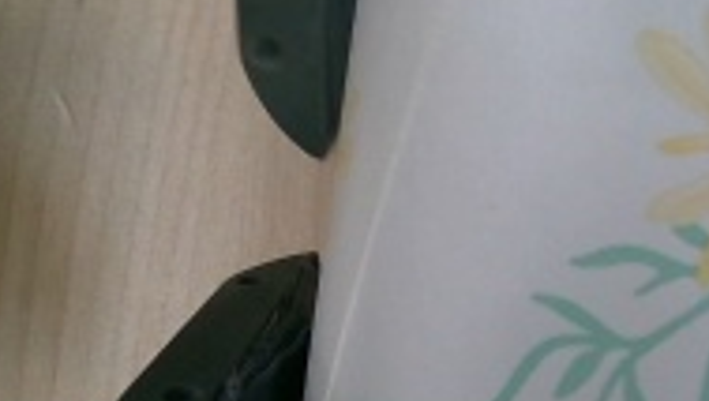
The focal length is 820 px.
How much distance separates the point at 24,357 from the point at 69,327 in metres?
0.010

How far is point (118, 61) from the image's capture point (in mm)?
189

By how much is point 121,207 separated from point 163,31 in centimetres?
4.0

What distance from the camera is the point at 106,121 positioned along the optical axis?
185mm

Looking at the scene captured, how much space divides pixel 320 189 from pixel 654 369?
0.428 ft

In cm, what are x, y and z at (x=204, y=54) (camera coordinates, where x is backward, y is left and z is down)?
(-18.9, 3.1, -3.1)

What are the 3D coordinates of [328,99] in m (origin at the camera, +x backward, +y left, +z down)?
(-0.086, 0.002, -0.010)

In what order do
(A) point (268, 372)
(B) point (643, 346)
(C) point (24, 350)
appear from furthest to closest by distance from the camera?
(C) point (24, 350) > (A) point (268, 372) > (B) point (643, 346)

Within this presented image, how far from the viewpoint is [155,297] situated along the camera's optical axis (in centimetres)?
17.3

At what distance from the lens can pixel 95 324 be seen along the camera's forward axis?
172 mm

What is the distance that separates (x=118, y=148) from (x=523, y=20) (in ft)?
0.456

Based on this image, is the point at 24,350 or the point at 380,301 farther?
the point at 24,350

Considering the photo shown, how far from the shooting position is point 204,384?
0.069m

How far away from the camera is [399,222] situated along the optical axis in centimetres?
6.1

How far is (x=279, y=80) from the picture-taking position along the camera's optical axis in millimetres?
86

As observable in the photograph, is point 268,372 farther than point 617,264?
Yes

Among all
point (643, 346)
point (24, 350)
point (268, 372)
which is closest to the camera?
point (643, 346)

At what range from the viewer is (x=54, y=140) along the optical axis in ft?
0.606

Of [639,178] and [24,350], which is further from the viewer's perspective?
[24,350]

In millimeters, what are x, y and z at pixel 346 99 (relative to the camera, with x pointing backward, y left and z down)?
(-82, 0, -10)

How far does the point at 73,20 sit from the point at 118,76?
1.6cm

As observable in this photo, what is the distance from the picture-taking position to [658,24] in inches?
2.17
